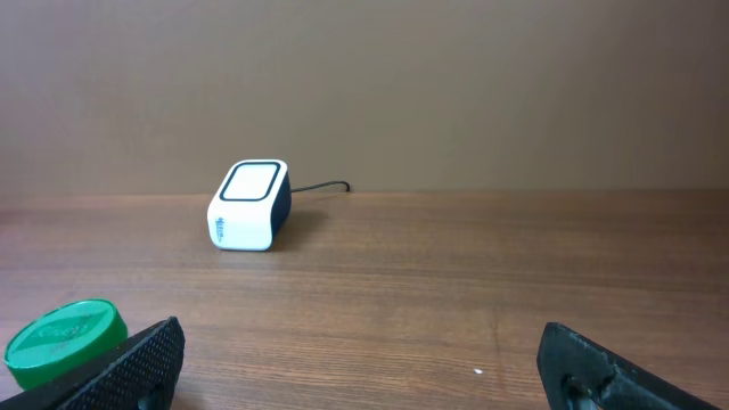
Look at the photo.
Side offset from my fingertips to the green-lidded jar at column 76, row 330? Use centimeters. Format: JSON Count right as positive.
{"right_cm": -19.7}
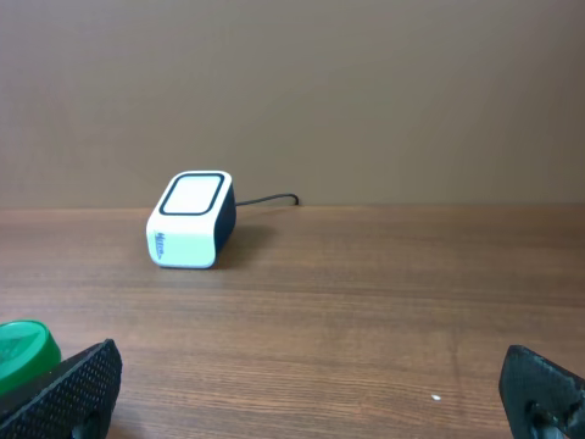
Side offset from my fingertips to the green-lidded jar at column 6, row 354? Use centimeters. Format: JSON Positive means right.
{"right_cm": -19.7}
